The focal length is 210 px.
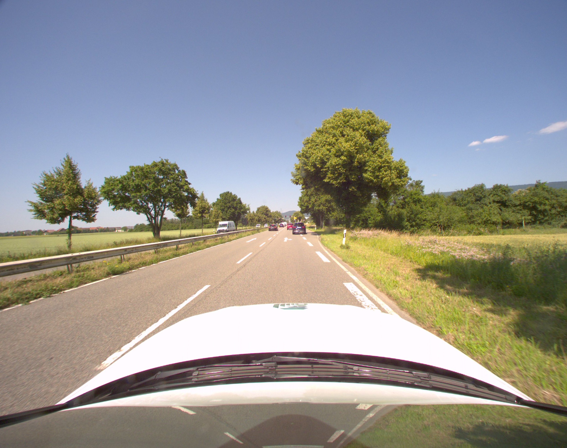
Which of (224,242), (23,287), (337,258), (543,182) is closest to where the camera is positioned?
(23,287)

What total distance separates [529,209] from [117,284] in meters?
53.8

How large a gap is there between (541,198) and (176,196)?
183ft

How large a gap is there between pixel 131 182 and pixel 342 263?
29.5 meters

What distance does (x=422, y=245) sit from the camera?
8115 mm

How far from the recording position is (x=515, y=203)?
3514cm

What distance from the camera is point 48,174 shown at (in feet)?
67.4

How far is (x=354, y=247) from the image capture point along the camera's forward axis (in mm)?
12115

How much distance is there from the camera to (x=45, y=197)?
66.0ft

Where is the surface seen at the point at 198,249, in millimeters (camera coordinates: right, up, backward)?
(-5455, -1610, -13034)

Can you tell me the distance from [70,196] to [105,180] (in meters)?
10.6

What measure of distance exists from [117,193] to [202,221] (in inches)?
997

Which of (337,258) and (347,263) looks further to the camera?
(337,258)

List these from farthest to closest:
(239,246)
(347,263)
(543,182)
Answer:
1. (543,182)
2. (239,246)
3. (347,263)

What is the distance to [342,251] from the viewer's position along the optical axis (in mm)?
10608

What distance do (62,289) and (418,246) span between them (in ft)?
35.7

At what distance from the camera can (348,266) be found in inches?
287

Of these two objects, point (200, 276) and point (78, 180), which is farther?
point (78, 180)

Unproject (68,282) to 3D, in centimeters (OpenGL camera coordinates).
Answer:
(-564, -151, -545)

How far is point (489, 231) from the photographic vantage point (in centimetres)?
2535

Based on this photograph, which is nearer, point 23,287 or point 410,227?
point 23,287

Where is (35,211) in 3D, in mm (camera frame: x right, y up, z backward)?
(-23729, 1068, -19969)

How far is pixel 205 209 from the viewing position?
2035 inches
